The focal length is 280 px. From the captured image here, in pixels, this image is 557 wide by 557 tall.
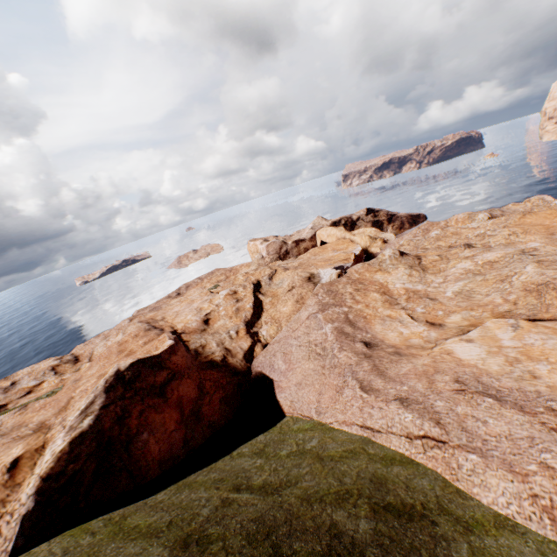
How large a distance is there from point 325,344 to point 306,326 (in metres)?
4.63

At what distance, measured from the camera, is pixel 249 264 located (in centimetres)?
7706

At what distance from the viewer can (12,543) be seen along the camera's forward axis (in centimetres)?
1018

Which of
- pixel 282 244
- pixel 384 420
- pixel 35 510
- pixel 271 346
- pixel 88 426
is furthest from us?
pixel 282 244

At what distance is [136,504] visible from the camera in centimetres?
1236

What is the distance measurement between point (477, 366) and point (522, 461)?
21.0 ft

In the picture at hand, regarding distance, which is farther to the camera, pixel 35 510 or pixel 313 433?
pixel 313 433

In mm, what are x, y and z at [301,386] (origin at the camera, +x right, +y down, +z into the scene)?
(1994, 9313, 24081)

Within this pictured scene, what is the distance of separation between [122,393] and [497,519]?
19613 mm

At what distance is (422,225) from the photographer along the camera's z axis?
185ft

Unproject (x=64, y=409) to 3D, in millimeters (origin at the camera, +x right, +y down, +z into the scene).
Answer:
(-15268, 9359, 20004)

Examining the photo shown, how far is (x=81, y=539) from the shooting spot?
1010 cm

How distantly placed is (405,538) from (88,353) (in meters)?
43.3

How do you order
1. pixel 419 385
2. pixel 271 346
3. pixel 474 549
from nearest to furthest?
pixel 474 549
pixel 419 385
pixel 271 346

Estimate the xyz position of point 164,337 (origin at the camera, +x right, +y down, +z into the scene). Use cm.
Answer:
(-1165, 606, 2858)

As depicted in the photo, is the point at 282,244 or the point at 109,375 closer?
the point at 109,375

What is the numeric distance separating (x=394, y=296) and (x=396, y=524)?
76.1ft

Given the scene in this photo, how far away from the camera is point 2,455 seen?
14543 mm

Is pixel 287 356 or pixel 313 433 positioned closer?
pixel 313 433

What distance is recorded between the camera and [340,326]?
1042 inches

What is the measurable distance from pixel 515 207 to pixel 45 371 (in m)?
81.4

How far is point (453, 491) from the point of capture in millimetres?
12480

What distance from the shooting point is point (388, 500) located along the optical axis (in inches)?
474
